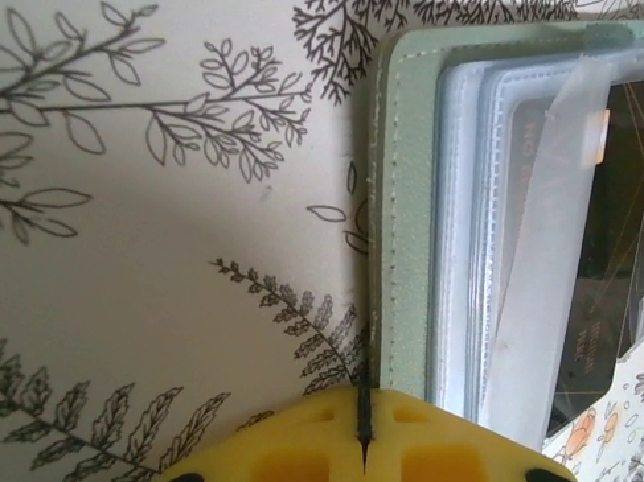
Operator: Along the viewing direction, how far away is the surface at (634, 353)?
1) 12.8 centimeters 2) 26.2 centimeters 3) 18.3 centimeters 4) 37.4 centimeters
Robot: 3
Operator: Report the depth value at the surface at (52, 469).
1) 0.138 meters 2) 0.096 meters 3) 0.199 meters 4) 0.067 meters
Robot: 4
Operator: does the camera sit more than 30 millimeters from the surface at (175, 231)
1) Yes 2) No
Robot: 1
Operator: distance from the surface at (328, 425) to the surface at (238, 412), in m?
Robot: 0.015 meters
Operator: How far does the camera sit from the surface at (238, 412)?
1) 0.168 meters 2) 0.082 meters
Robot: 2
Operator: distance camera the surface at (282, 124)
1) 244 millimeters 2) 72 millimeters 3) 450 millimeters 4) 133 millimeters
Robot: 2
